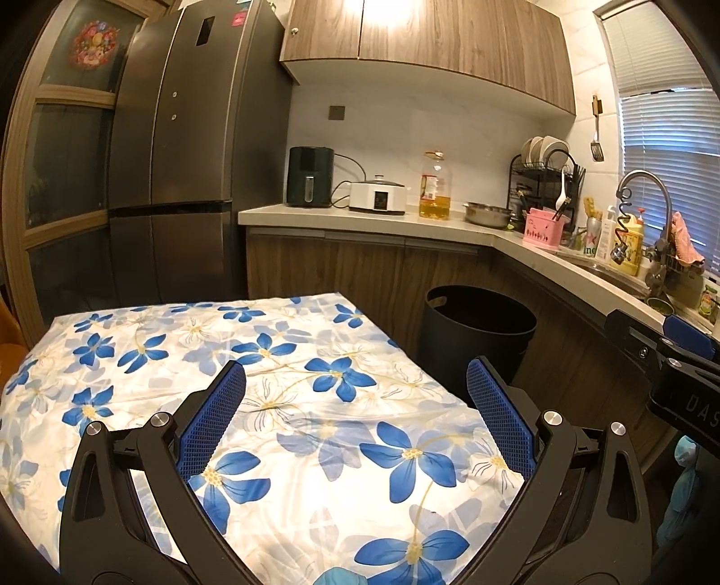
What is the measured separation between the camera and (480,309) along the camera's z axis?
0.572 meters

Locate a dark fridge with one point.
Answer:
(176, 149)

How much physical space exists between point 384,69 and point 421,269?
970 millimetres

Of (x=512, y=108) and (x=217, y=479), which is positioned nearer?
(x=217, y=479)

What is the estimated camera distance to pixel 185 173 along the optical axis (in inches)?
30.94

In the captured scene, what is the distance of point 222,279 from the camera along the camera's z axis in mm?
927

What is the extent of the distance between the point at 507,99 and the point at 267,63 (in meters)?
1.202

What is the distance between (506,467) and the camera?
8.83 inches

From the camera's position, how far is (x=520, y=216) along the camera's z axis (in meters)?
1.309

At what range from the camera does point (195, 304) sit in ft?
1.760

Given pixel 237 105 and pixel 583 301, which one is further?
pixel 237 105

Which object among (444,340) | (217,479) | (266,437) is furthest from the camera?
(444,340)

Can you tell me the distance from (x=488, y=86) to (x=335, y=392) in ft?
4.717

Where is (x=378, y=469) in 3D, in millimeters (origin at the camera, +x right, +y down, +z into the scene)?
(22, 186, 233)

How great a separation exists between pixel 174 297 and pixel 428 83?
1576 millimetres

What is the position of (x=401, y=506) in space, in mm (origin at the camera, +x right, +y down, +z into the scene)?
(42, 208, 195)

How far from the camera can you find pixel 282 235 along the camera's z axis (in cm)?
99.0

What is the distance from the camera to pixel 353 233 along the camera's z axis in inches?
38.55
